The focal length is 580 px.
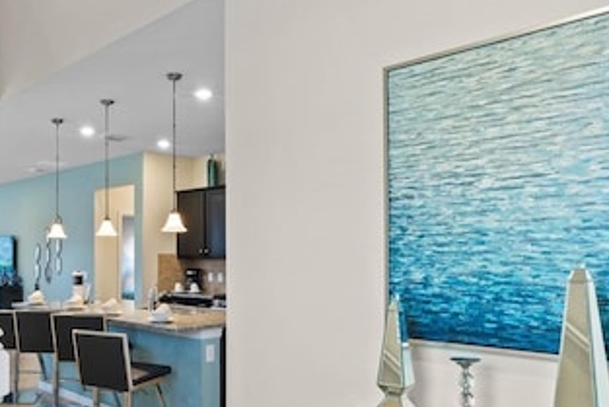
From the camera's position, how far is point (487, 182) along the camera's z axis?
77.3 inches

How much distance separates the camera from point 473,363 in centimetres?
183

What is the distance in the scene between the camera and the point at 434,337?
6.66 feet

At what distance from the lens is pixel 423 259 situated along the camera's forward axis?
2.08 m

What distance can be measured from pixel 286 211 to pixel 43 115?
333cm

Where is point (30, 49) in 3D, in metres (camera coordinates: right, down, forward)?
(-1.97, -1.10, 3.99)

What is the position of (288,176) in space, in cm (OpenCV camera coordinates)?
(-8, -11, 250)

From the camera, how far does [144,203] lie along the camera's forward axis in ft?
22.4

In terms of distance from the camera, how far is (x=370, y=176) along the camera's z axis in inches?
88.2

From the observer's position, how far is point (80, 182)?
297 inches

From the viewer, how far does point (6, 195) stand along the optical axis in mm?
9046

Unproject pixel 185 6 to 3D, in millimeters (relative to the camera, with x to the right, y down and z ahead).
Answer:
(-613, -982, 2953)

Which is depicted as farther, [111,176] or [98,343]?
[111,176]

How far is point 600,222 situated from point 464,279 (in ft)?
1.36

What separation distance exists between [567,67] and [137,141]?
501 centimetres

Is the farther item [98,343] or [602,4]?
[98,343]

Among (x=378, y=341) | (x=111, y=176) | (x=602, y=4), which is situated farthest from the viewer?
(x=111, y=176)

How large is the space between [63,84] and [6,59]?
25.6 inches

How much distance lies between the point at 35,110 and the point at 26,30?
83 cm

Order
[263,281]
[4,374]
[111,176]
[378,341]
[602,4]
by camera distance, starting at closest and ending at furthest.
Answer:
[4,374], [602,4], [378,341], [263,281], [111,176]

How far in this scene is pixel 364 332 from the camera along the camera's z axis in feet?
7.28

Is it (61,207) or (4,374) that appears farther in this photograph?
(61,207)

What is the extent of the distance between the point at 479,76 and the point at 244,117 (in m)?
1.08
